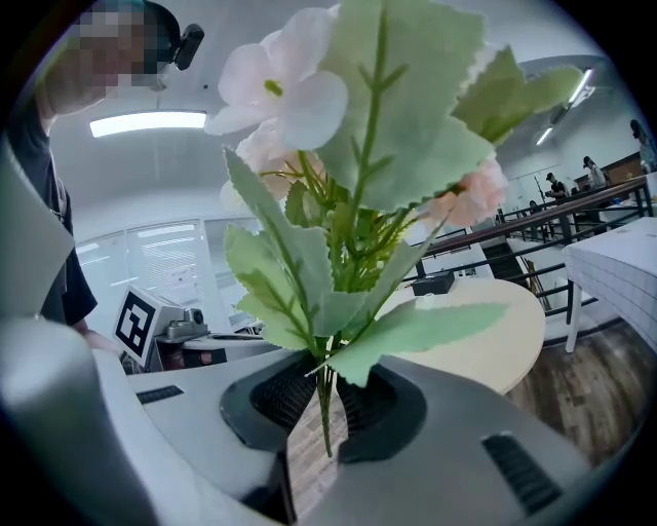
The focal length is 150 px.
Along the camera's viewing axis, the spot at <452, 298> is 63.7 centimeters out.
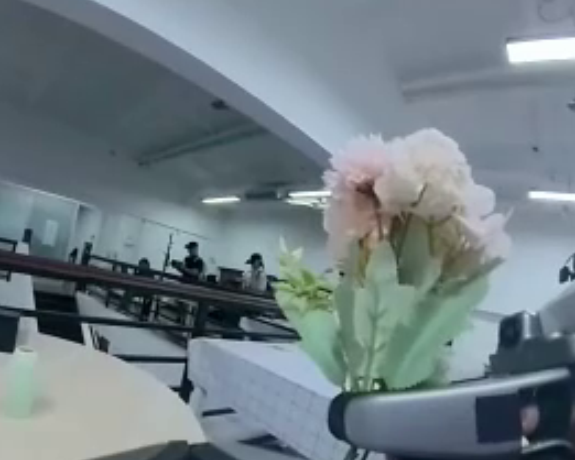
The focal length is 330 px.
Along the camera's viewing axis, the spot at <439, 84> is 339.2 centimeters out.
